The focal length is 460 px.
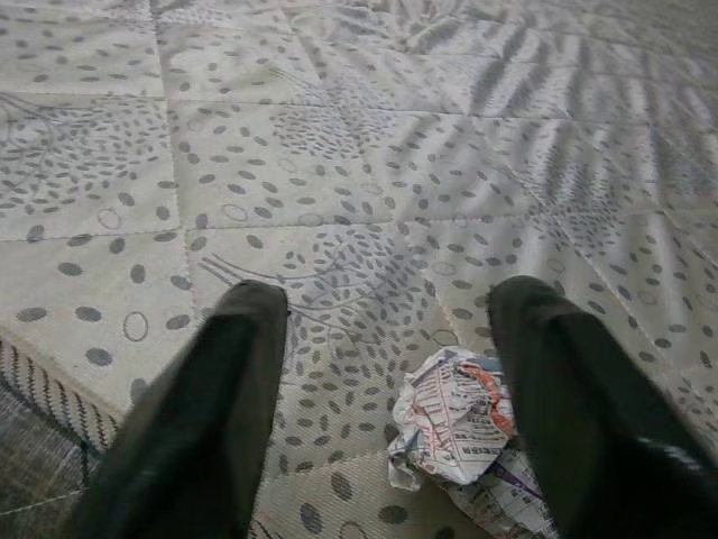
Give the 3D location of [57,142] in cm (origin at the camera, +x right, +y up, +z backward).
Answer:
(-12.6, 5.3, -19.2)

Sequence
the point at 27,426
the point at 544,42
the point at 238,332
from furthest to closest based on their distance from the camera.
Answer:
the point at 544,42 → the point at 27,426 → the point at 238,332

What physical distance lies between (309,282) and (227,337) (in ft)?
0.331

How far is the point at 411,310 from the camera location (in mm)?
178

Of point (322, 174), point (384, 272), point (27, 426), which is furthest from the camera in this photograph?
point (322, 174)

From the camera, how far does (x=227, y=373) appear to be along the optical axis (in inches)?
2.60

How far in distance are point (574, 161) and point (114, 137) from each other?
0.878 feet

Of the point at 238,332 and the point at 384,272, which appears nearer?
the point at 238,332

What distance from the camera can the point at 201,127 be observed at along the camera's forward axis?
0.222 meters

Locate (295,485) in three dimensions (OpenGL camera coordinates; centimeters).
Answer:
(-1.7, -6.1, -12.9)

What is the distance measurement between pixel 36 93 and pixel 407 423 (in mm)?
219

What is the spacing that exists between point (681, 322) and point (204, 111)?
0.254 m

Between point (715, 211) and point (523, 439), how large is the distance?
0.996 ft

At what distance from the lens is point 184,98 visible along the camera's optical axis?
235 millimetres

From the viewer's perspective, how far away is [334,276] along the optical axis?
17.9cm

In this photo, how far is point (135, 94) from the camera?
22.7cm

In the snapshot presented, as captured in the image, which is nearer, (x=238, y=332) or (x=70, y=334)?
(x=238, y=332)

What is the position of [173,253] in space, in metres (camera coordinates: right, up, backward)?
(-0.068, 0.005, -0.168)

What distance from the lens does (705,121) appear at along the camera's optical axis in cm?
41.9

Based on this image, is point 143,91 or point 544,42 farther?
point 544,42

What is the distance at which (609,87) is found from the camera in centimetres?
41.2

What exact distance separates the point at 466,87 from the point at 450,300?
0.684ft

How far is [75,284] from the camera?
15.0cm
